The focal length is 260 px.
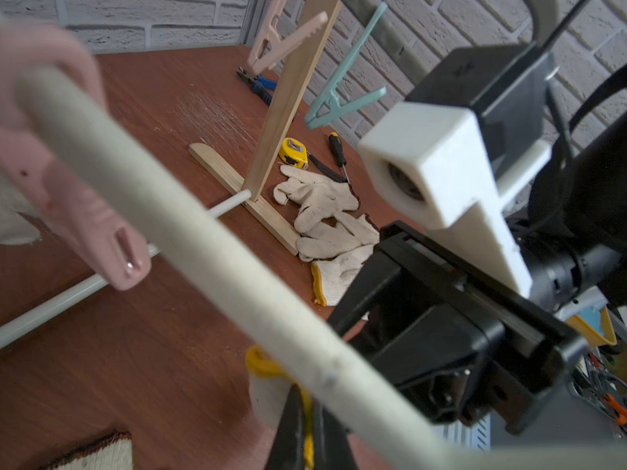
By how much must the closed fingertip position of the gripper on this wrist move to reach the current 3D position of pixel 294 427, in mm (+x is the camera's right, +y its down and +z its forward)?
(-4, -4, -24)

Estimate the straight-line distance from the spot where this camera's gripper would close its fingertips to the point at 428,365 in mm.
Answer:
49

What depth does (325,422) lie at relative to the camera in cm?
7.2

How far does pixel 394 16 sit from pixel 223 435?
733mm

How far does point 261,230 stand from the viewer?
1.299ft

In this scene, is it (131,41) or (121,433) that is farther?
(131,41)

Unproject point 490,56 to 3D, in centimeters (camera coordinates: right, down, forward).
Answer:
(5.6, -5.3, 8.6)

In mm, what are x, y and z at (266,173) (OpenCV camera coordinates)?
(-65, -78, 363)

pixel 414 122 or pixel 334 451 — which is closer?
pixel 334 451

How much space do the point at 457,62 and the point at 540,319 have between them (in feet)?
0.317

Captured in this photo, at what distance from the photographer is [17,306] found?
22.3 cm

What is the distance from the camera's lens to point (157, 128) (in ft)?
1.307

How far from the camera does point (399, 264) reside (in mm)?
139

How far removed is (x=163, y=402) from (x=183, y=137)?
0.343 meters

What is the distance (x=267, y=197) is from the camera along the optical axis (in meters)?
0.436

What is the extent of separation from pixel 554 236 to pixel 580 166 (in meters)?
0.041

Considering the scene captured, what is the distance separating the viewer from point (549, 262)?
0.480 ft

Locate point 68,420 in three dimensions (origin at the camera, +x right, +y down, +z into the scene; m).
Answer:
(-0.197, 0.139, 0.204)

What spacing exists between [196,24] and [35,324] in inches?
23.94

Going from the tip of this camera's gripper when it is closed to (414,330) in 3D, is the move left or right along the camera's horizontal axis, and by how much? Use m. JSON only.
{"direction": "right", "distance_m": 0.045}

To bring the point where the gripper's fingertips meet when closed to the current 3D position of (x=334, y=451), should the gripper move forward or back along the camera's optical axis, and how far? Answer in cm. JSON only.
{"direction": "back", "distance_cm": 3.2}

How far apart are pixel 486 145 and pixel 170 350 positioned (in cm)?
29.9

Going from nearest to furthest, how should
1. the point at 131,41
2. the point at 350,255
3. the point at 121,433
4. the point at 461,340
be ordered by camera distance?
1. the point at 461,340
2. the point at 121,433
3. the point at 350,255
4. the point at 131,41

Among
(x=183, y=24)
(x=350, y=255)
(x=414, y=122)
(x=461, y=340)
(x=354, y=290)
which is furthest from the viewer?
(x=183, y=24)

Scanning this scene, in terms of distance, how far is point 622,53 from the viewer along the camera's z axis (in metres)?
0.449

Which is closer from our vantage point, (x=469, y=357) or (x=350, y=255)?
(x=469, y=357)

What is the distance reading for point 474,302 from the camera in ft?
0.378
